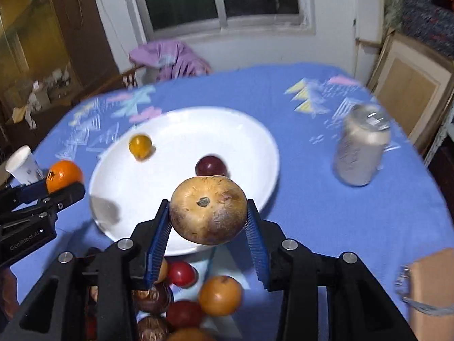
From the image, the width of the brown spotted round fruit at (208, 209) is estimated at 0.042 m.
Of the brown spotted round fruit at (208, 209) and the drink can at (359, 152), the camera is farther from the drink can.
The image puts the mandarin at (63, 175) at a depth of 0.165 m.
